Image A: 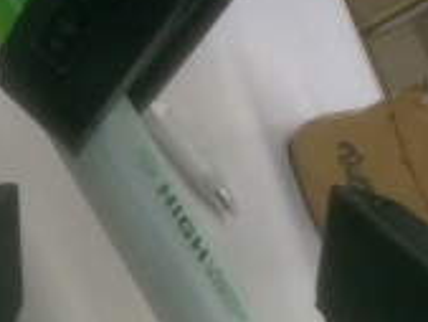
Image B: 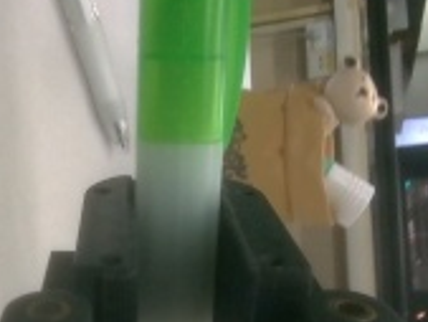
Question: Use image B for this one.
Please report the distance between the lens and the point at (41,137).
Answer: 173 mm

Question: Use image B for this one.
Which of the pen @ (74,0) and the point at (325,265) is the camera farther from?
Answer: The point at (325,265)

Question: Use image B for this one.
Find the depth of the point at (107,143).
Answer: 220 mm

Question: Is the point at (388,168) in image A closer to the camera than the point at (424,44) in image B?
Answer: Yes

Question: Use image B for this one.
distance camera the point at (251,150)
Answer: 289 mm

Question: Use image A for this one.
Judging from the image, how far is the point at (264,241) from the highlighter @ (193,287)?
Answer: 151 mm

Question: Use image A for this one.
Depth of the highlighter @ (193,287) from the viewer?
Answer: 116 mm

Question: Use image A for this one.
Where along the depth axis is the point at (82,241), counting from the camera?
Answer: 174 mm

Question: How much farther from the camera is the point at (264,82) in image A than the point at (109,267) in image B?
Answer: 265 mm

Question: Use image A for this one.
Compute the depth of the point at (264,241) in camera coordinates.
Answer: 264 mm

